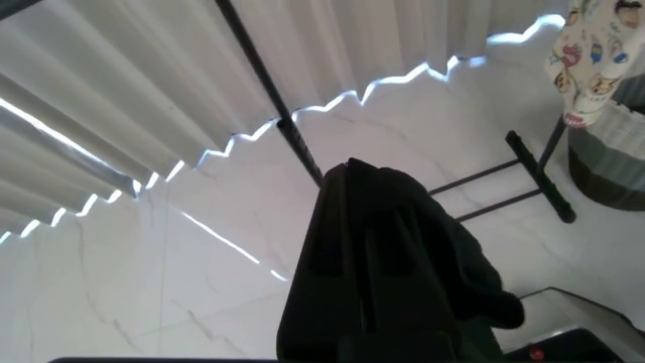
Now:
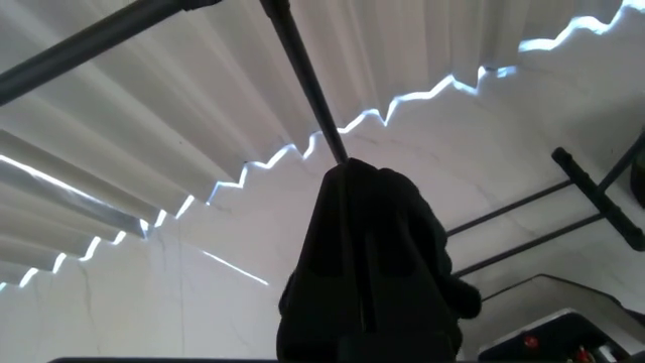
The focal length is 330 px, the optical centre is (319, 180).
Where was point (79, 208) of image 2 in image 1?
[78, 163]
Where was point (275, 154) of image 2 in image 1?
[260, 128]
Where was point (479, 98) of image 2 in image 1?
[449, 85]
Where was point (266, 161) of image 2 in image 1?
[251, 134]
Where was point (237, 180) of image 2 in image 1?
[223, 150]
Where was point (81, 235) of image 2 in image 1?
[79, 190]
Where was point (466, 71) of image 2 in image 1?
[437, 59]
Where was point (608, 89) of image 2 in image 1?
hidden
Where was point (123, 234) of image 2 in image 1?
[118, 193]
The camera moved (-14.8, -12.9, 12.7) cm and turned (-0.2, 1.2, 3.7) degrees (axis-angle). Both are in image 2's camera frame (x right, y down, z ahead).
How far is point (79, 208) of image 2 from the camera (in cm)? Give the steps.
Same point in image 1: (78, 163)
Lens distortion: small
Corrected for the turn = (78, 163) rotated by (0.2, -1.2, -3.7) degrees = (67, 178)
Disparity in y = 178 - 208 = -30 px
Pixels from centre = 178 - 180 = -2 px
Depth = (focal length × move down - pixels from centre × move ahead) / disparity = (330 × (-12.9) - (-2) × 12.7) / (-30) = (-4257 - (-25.4)) / (-30) = -4231.6 / (-30) = 141.1 cm
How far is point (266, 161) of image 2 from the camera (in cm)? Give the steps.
Same point in image 1: (251, 134)
Lens distortion: small
Corrected for the turn = (251, 134) rotated by (0.2, -1.2, -3.7) degrees = (241, 137)
Disparity in x = 241 - 266 = -25 px
Pixels from centre = 241 - 319 = -78 px
Depth = (focal length × move right - pixels from centre × move ahead) / disparity = (330 × (-14.8) - (-78) × 12.7) / (-25) = (-4884 - (-990.6)) / (-25) = -3893.4 / (-25) = 155.7 cm
